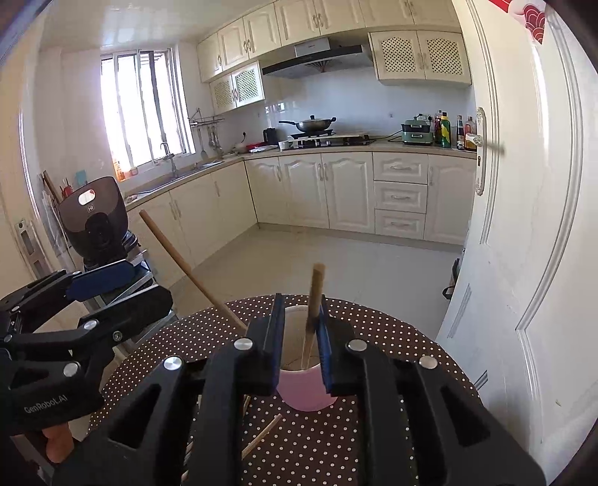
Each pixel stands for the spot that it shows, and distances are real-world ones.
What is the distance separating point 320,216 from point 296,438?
186.1cm

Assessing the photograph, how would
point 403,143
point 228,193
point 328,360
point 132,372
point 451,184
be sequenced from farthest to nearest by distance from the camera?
point 228,193 > point 403,143 > point 451,184 > point 132,372 > point 328,360

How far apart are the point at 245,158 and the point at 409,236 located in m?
1.60

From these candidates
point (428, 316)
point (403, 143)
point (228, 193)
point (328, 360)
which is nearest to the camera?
point (328, 360)

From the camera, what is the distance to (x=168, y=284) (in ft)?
4.97

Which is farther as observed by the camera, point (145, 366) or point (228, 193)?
point (228, 193)

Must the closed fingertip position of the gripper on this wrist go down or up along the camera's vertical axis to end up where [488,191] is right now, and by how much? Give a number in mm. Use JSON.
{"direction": "up", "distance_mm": 172}

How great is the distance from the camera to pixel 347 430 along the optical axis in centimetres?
18.7

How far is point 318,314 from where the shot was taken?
0.331ft

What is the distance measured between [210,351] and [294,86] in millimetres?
2378

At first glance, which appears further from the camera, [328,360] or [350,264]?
[350,264]

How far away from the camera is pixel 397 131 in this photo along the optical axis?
1725 mm

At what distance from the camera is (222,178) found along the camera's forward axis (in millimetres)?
1878

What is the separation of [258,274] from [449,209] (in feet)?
4.80

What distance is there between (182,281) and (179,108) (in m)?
1.78

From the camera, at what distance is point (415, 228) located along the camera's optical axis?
1589mm

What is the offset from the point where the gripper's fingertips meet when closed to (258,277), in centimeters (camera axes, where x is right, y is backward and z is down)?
(-28.4, -148.6, 20.6)

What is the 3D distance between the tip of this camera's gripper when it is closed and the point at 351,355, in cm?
5.9

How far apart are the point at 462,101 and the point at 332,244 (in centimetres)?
169.1

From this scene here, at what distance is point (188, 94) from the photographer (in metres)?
1.90

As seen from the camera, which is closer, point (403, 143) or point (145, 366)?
point (145, 366)

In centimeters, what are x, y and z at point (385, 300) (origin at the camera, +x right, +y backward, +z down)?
(49.8, -123.0, 32.1)

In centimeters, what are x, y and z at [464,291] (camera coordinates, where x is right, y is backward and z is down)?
(54.6, -60.5, 15.7)

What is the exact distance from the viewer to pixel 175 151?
2018mm

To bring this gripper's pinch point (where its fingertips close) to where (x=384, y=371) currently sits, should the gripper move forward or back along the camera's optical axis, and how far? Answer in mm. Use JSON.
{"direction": "back", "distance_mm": 68}

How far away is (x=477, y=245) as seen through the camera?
521 mm

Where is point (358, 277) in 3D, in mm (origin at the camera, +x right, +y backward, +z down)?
(396, -1456, 216)
